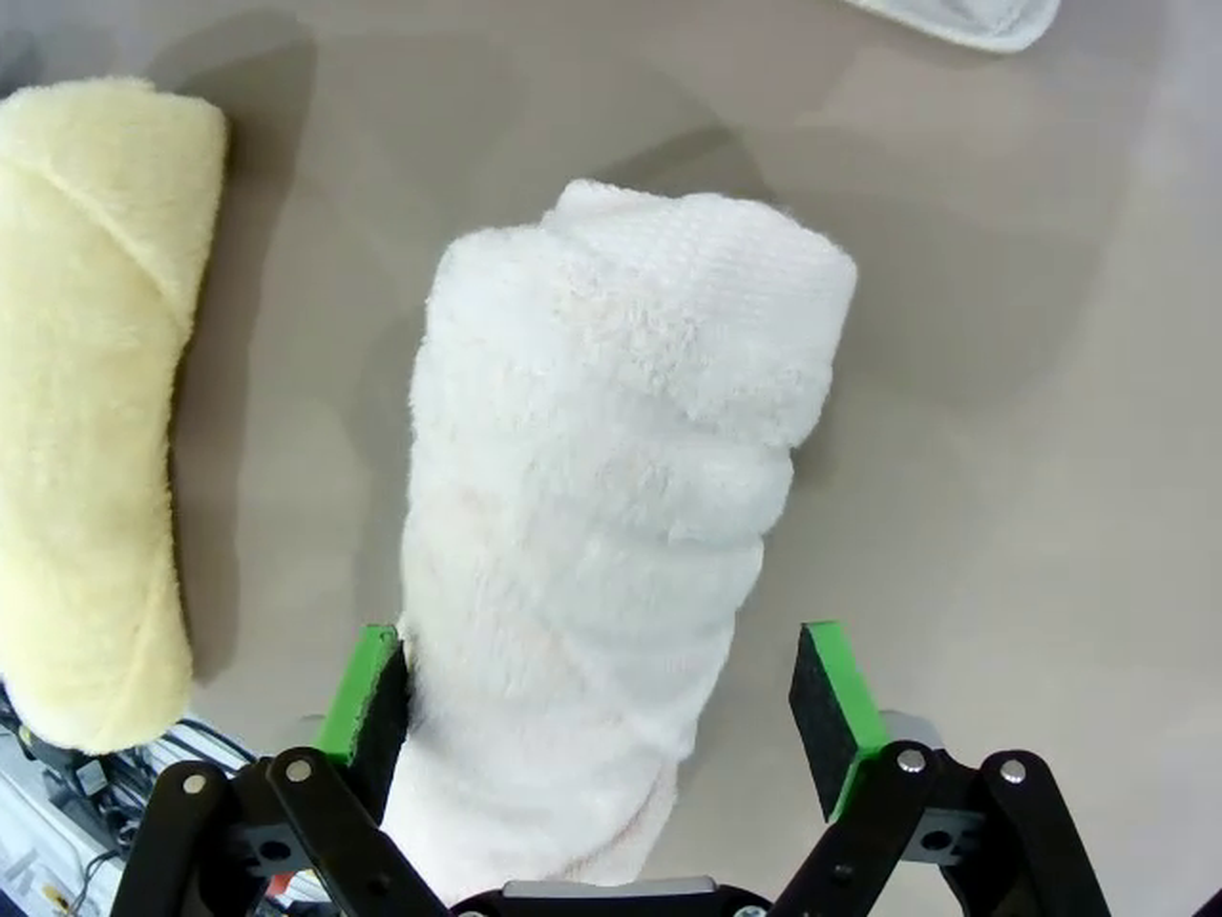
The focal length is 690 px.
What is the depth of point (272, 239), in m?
0.172
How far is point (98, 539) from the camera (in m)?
0.158
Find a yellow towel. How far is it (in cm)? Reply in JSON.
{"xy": [96, 402], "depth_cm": 14.4}
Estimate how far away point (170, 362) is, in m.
0.167
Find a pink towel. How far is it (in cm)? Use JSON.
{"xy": [611, 518], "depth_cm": 10.9}
